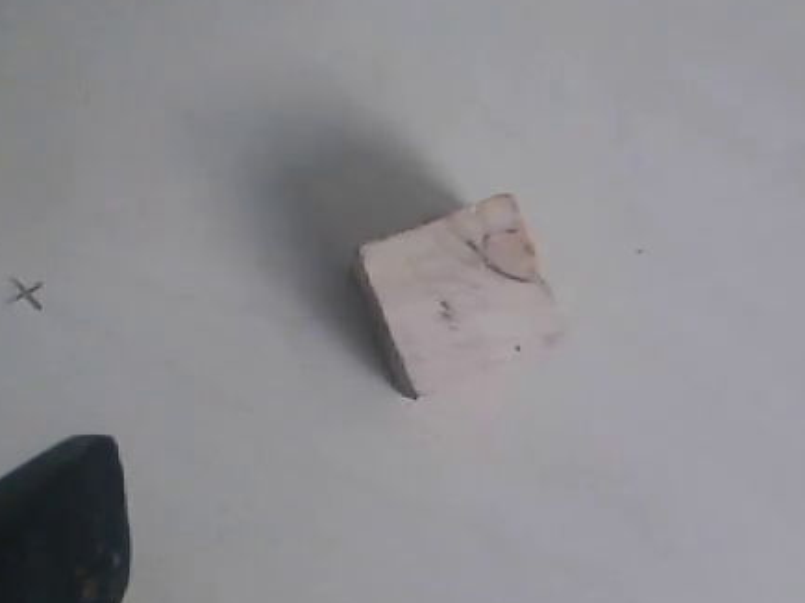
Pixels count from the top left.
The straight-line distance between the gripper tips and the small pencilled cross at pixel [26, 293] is 6.4 in.
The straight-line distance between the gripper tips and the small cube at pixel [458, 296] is 3.8 in.
